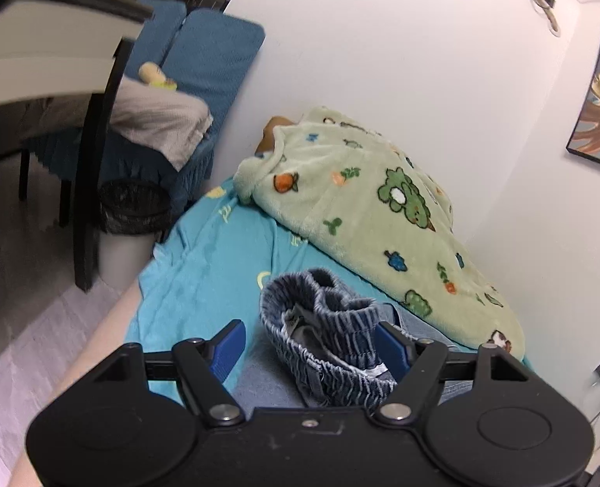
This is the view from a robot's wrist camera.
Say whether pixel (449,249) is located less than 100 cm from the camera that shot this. Yes
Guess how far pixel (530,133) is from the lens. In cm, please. 102.1
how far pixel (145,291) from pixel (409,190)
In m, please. 0.655
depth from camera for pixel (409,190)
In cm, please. 72.0
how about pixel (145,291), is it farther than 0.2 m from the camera Yes
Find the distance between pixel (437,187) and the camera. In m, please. 1.065
